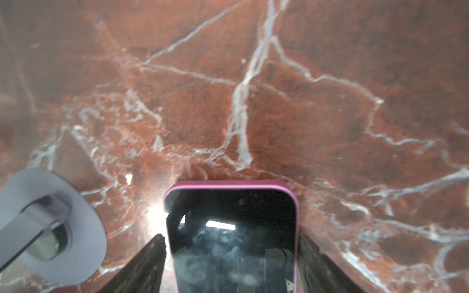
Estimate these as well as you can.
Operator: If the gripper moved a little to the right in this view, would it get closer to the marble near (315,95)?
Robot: Yes
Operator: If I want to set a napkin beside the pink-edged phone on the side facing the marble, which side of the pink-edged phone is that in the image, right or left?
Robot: Right
